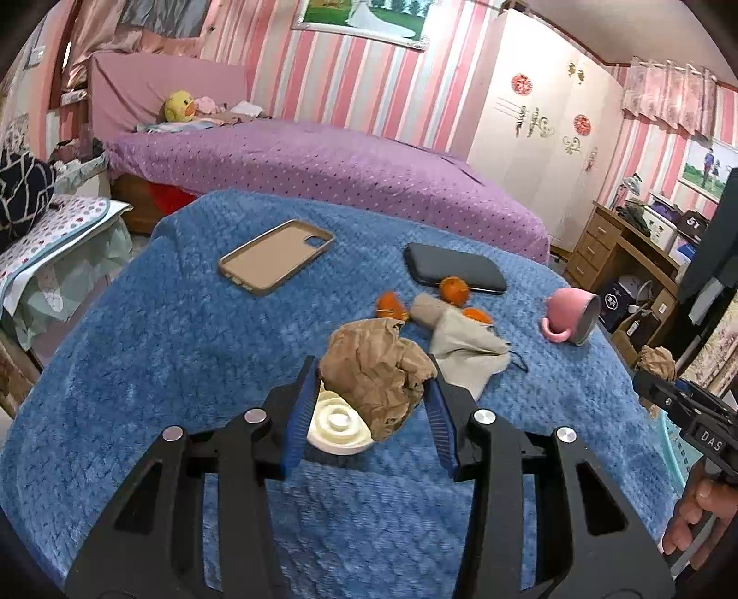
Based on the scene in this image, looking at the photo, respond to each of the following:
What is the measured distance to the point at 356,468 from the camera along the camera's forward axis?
0.534ft

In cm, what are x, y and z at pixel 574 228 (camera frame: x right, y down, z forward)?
(214.2, -67.9, 235.5)

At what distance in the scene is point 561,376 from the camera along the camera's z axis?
0.277 metres

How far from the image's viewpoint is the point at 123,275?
22.8 centimetres

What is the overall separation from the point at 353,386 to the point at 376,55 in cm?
302.7

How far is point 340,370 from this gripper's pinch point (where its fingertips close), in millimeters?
31

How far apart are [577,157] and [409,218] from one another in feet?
7.606

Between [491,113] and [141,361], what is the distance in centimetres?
256.7

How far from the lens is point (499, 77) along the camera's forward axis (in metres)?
1.649

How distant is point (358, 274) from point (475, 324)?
14.7 cm

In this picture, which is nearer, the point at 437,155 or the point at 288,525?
the point at 288,525

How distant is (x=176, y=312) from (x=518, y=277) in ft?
1.601

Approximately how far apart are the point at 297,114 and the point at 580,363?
3.003 metres

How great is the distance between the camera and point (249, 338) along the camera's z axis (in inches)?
8.77

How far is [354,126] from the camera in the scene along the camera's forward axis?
2492mm

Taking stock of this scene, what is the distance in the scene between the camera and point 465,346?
0.819ft

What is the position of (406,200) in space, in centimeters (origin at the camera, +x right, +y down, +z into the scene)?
(13.4, -32.7, 96.4)

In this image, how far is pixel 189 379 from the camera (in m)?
0.176

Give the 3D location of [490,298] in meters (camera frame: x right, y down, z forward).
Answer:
(0.171, 0.007, 0.375)

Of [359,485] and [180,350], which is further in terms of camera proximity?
[180,350]

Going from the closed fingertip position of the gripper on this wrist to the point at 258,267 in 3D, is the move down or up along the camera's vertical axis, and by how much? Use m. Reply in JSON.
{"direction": "up", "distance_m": 0.063}

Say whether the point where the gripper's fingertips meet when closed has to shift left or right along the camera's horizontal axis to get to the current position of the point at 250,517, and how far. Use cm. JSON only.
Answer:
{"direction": "left", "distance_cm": 2.3}

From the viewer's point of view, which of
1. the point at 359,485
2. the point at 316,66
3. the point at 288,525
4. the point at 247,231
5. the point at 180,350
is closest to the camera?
the point at 288,525

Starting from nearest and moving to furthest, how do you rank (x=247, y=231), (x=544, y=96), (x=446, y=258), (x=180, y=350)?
1. (x=180, y=350)
2. (x=247, y=231)
3. (x=446, y=258)
4. (x=544, y=96)

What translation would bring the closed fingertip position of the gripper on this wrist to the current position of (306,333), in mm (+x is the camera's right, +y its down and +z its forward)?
(-54, 0, 116)

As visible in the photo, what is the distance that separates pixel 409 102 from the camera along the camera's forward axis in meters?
2.332

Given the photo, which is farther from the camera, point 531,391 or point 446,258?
point 446,258
